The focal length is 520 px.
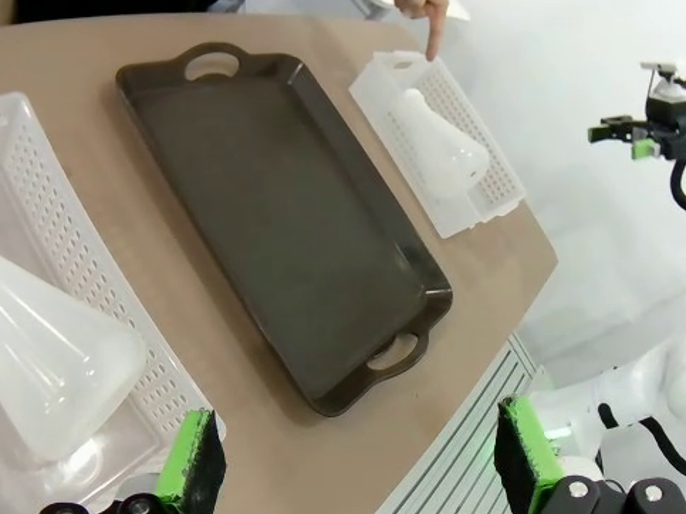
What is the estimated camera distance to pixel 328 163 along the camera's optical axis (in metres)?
0.629

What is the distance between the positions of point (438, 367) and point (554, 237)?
3.845 feet

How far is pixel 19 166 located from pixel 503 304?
0.669m

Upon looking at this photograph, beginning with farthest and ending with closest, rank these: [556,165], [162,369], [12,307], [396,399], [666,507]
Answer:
[556,165] > [396,399] > [162,369] > [12,307] > [666,507]

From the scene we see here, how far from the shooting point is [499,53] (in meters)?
1.521

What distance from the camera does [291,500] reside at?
0.396 m

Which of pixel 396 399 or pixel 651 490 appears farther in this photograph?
pixel 396 399

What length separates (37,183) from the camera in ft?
1.074

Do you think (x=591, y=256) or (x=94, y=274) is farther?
(x=591, y=256)

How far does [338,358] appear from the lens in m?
0.499

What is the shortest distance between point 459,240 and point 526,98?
3.193 ft

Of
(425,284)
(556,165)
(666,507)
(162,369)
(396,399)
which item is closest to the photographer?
(666,507)

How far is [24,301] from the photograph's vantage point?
0.870ft

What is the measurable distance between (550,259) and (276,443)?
2.449 feet

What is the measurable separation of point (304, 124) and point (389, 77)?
15.4 centimetres

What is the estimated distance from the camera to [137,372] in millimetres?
286

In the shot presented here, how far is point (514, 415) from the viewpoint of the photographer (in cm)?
11.8

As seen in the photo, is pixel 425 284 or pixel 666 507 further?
pixel 425 284

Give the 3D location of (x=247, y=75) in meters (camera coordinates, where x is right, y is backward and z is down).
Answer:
(-0.116, -0.599, -0.223)

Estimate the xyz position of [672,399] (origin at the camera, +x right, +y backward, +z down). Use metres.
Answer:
(0.539, -0.698, 0.230)

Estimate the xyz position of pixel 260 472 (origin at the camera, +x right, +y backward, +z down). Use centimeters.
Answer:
(-6.7, -39.1, 17.5)

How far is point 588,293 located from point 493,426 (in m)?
0.920

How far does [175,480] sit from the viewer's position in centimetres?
9.7
